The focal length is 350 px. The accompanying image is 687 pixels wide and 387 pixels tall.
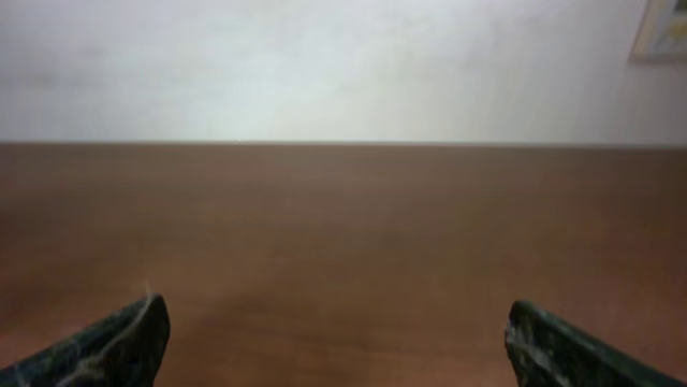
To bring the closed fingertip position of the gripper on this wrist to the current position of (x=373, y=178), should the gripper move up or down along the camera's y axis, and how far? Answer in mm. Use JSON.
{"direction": "up", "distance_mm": 54}

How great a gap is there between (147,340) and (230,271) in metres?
0.287

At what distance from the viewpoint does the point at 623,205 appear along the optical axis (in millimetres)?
426

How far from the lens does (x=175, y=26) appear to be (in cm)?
56.9

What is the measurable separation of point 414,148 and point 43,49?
68.6cm

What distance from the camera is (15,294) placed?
345mm

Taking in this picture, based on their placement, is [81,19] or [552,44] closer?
[552,44]

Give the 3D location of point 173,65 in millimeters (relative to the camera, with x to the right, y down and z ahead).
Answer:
(-291, -220, 602)

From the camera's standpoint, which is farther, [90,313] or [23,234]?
[23,234]

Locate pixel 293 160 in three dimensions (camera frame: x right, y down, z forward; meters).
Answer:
(-0.078, -0.052, 0.580)

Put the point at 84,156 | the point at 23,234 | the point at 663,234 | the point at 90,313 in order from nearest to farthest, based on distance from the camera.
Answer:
the point at 90,313
the point at 663,234
the point at 23,234
the point at 84,156

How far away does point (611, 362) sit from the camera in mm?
62

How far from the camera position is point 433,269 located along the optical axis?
13.71 inches

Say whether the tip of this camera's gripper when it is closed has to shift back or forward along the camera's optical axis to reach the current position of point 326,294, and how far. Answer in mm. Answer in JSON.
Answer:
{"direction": "forward", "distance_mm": 232}

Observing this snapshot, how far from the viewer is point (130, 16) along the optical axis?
1.872 feet

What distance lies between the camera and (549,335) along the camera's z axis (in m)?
0.078

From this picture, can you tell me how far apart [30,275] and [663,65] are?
0.856 metres

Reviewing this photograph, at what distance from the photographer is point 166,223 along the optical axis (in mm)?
441

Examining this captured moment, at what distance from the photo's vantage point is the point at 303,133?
63.6 centimetres

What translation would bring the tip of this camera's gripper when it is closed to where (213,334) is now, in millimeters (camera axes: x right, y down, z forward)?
(-107, 85, 197)

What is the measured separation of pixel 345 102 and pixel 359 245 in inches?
11.75

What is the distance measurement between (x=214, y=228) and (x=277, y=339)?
0.190 m

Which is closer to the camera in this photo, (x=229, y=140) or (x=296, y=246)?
(x=296, y=246)

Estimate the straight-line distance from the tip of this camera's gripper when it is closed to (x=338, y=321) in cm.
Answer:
21.7

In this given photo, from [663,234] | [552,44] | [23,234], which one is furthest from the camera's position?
[552,44]

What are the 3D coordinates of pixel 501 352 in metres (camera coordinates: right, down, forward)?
(0.124, 0.123, 0.266)

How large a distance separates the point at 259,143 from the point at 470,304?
0.476 m
